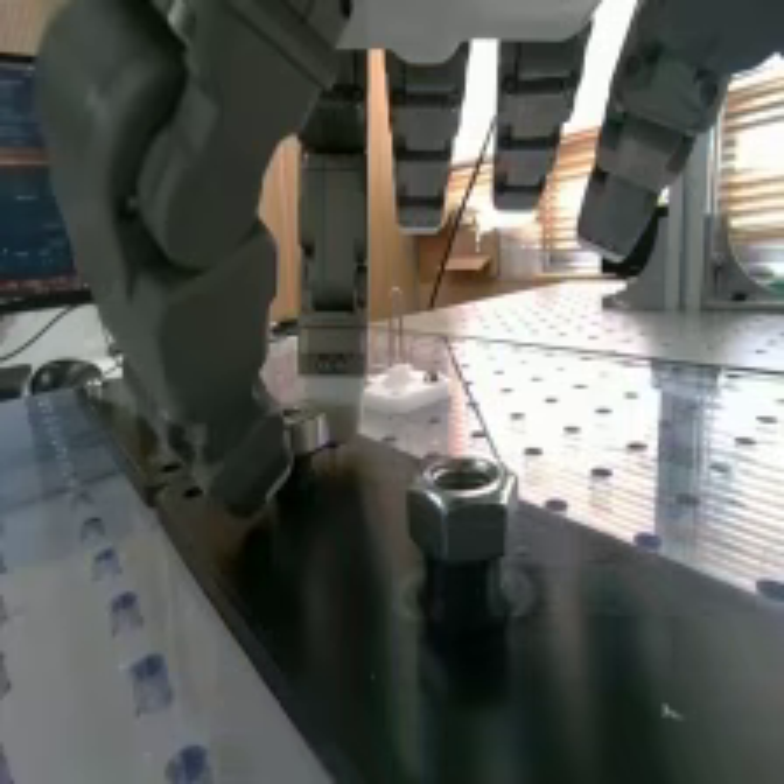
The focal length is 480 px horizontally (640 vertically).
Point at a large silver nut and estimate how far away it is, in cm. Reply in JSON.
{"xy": [460, 509], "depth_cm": 8.1}
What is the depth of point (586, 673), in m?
0.07
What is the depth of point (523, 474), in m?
0.15
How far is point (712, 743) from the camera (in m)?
0.06
